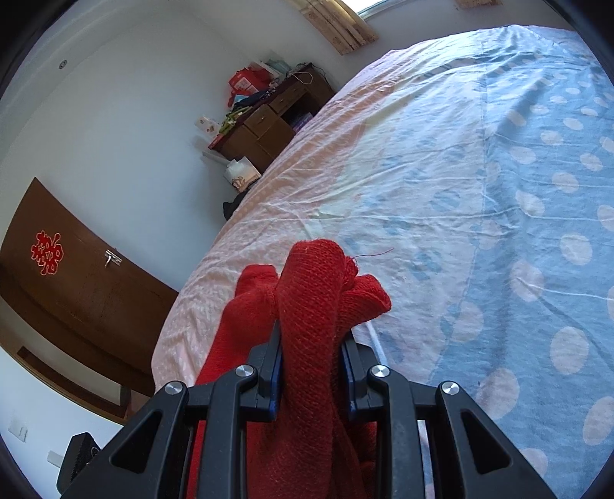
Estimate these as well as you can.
the spot at (435,296) depth value: 14.6 cm
the spot at (335,285) depth value: 9.5 cm
the spot at (487,336) depth value: 10.5 cm
the spot at (316,131) depth value: 48.1 cm
